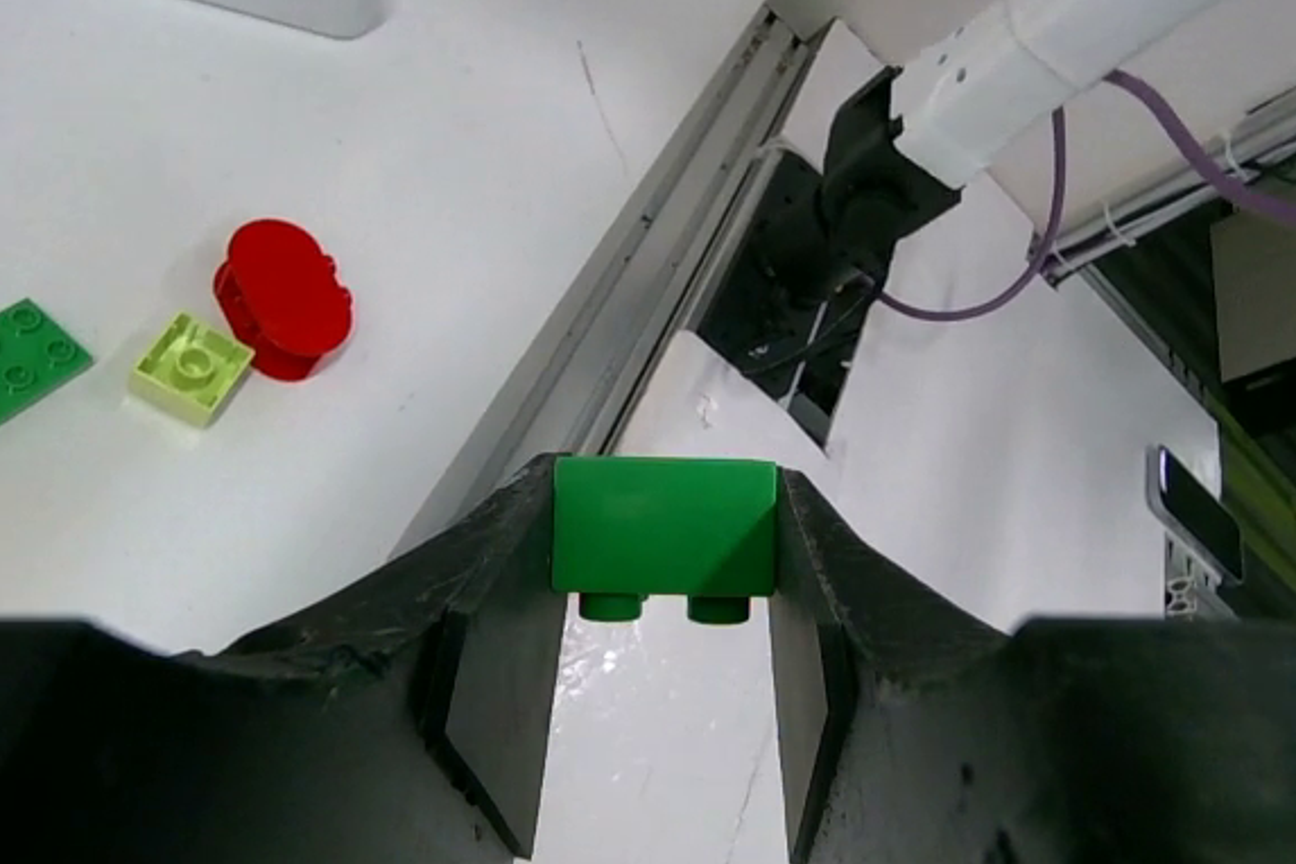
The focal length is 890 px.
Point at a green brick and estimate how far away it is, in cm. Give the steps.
Pixel: (645, 528)
Opposite edges: (663, 594), (666, 461)
Span in pixels = √((666 − 663)² + (594 − 461)²) = 133 px
Real span ≈ 1.9 cm
Depth = focal length × real span / span in pixels = 890 × 1.9 / 133 = 12.7 cm
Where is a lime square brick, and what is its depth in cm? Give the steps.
Pixel: (188, 374)
Opposite edges: (167, 410), (212, 329)
Span in pixels = √((212 − 167)² + (410 − 329)²) = 93 px
Real span ≈ 3.5 cm
Depth = focal length × real span / span in pixels = 890 × 3.5 / 93 = 33.5 cm
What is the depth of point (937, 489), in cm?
62.8
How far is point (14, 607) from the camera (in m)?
0.30
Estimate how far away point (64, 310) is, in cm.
33.9
